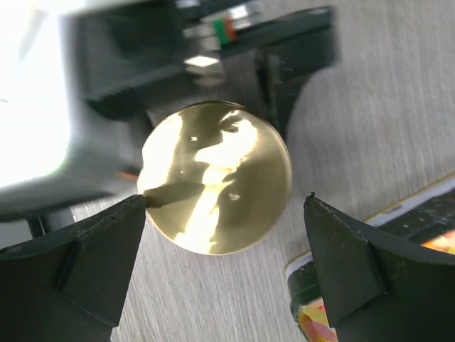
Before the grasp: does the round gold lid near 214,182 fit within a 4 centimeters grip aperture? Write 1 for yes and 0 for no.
0
